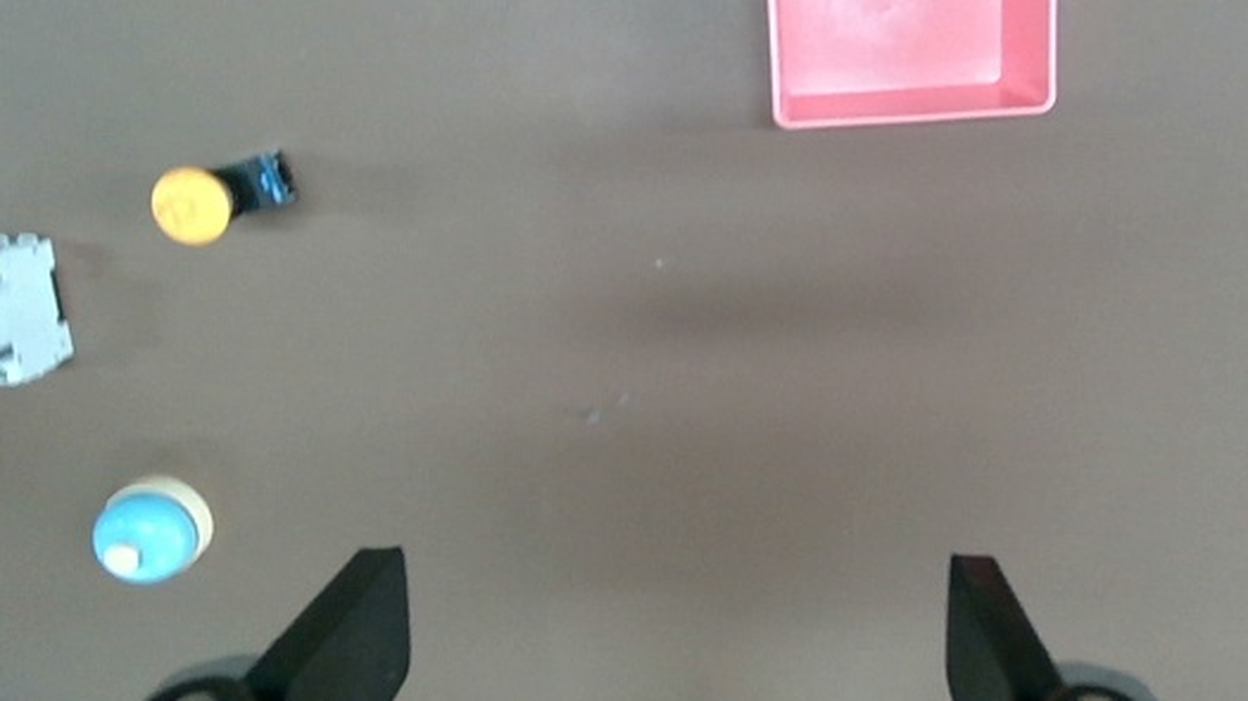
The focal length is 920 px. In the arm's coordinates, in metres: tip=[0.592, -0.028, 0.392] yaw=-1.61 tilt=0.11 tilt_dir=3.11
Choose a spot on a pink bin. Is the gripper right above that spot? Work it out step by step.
Pink bin: pixel (909, 1)
Going straight down, the gripper lands at: (722, 198)
Error right in the picture ≈ 0.108 m
Error up in the picture ≈ 0.112 m
Picture right, in the arm's axes = (cos(yaw), sin(yaw)) = (cos(-1.61), sin(-1.61)) = (-0.039, -0.999)
Picture up, in the arm's axes = (-sin(yaw), cos(yaw)) = (0.999, -0.039)
Move = error right × picture right + error up × picture up = 0.108 × (-0.039, -0.999) + 0.112 × (0.999, -0.039) = (0.108, -0.112) m
Target = tip + move = (0.592, -0.028) + (0.108, -0.112) = (0.700, -0.140) m
Distance to move = √(0.108² + (-0.112)²) = 0.156 m
Lined up (within 0.02 m)? 0.156 ≥ 0.02, so no
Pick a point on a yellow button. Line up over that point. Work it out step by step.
Yellow button: pixel (188, 203)
Going straight down, the gripper lands at: (722, 198)
Error right in the picture ≈ -0.271 m
Error up in the picture ≈ 0.013 m
Picture right, in the arm's axes = (cos(yaw), sin(yaw)) = (cos(-1.61), sin(-1.61)) = (-0.039, -0.999)
Picture up, in the arm's axes = (-sin(yaw), cos(yaw)) = (0.999, -0.039)
Move = error right × picture right + error up × picture up = -0.271 × (-0.039, -0.999) + 0.013 × (0.999, -0.039) = (0.024, 0.270) m
Target = tip + move = (0.592, -0.028) + (0.024, 0.270) = (0.616, 0.242) m
Distance to move = √(0.024² + 0.270²) = 0.271 m
Already lined up (within 0.02 m)? 0.271 ≥ 0.02, so no
